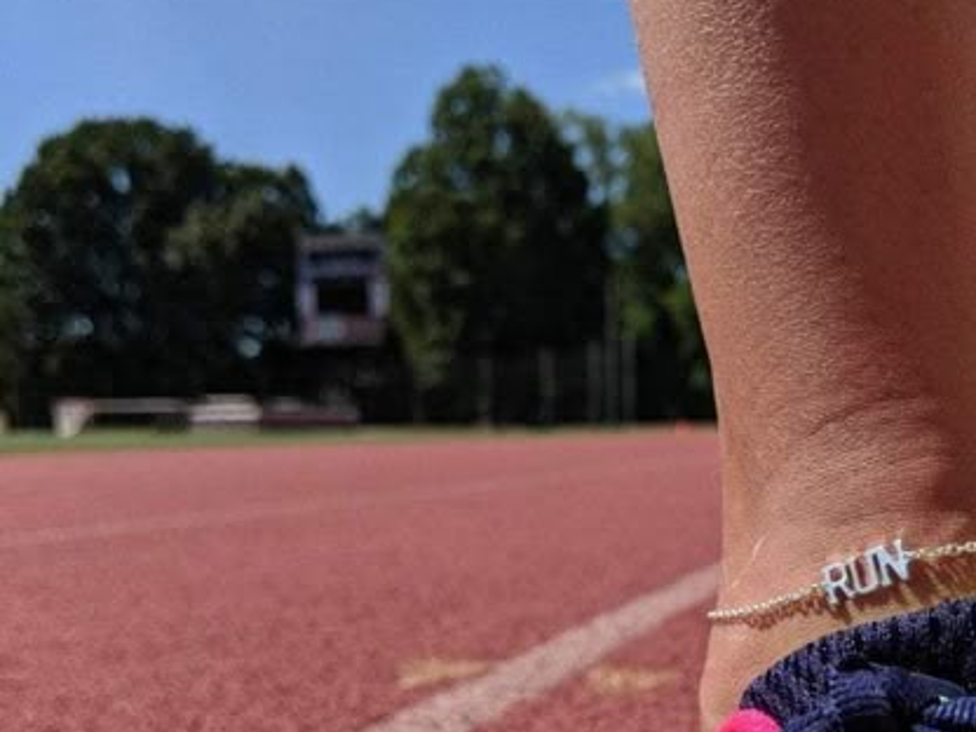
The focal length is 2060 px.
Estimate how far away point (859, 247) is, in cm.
37.6
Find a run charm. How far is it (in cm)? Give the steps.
Location: (866, 571)
Edge pixels: (822, 590), (911, 554)
Apparent size = √((911 − 822)² + (590 − 554)²) = 96 px
Actual size ≈ 1.8 cm
Distance = focal length × actual size ÷ apparent size = 2060 × 1.8 ÷ 96 = 38.6 cm
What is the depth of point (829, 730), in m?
0.35
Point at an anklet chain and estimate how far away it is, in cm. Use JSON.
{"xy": [890, 571], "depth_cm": 38.1}
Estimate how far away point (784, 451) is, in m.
0.40
